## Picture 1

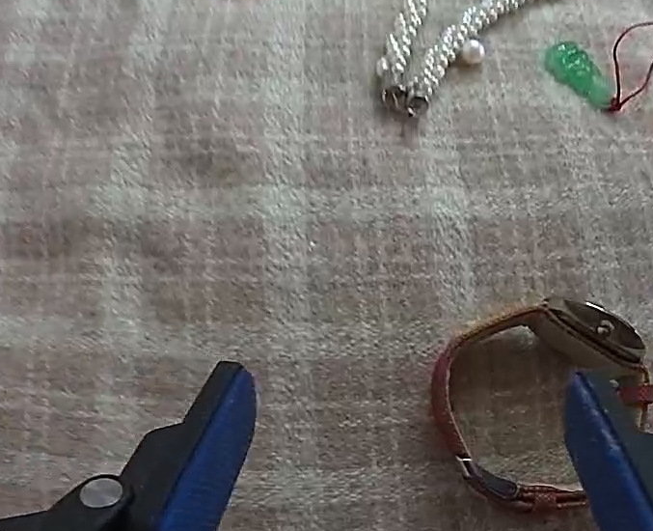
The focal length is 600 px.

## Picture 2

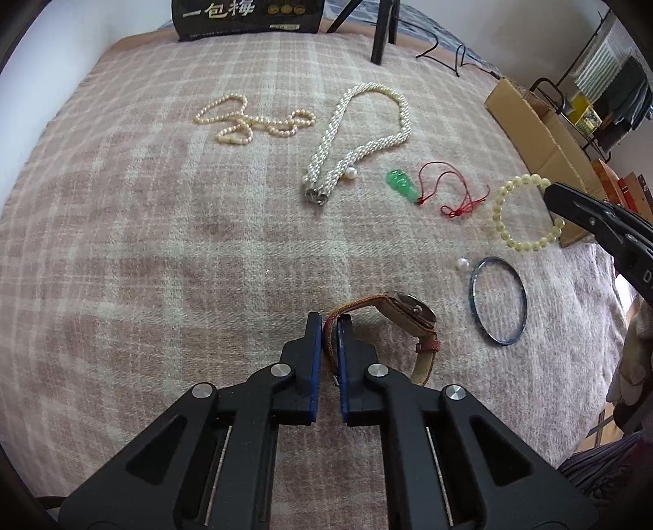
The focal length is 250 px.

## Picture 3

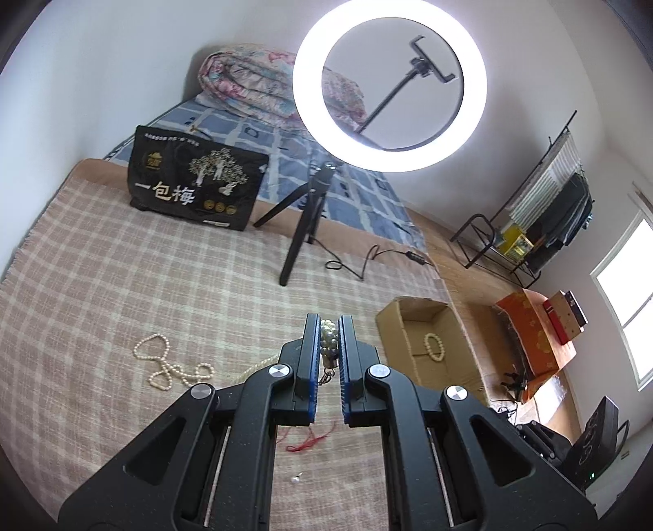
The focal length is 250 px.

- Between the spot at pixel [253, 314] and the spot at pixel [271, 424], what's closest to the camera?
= spot at pixel [271, 424]
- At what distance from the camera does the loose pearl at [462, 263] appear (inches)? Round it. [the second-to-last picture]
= 6
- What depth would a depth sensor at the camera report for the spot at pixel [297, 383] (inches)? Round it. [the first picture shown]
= 6
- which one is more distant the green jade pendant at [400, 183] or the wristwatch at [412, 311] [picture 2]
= green jade pendant
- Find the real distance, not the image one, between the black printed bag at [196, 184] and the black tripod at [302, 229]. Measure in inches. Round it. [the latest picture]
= 7
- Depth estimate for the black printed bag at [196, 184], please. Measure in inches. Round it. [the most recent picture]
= 14
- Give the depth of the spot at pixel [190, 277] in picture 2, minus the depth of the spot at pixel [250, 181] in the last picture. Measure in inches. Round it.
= -10
